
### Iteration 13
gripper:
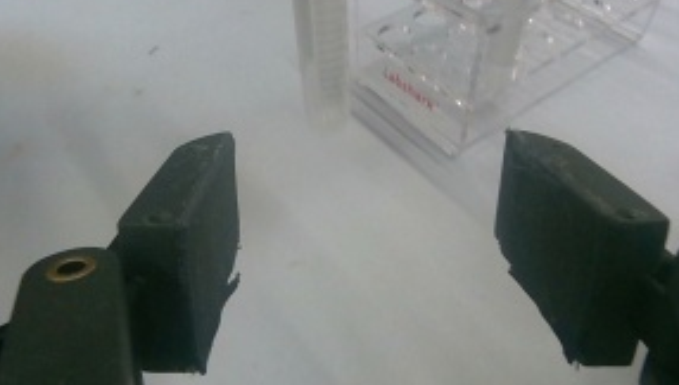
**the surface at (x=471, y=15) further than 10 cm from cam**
yes

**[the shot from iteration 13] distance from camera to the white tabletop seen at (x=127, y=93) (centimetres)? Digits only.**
29.0

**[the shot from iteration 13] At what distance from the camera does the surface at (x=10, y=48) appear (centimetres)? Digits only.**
32.1


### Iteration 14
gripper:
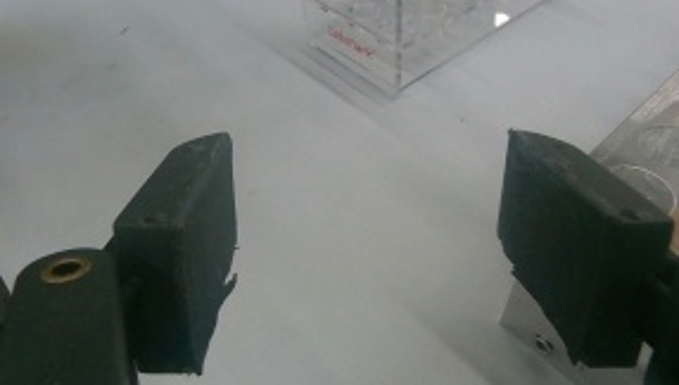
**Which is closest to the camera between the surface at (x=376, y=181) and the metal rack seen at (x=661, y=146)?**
metal rack seen at (x=661, y=146)

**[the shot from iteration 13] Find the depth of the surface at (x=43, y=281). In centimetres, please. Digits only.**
6.8

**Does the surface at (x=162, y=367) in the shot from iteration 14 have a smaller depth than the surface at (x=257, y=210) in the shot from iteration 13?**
yes

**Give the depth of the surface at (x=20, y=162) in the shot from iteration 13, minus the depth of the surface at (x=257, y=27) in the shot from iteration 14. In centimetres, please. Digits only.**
-7.9

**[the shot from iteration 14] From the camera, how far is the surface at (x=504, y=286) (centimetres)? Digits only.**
20.3

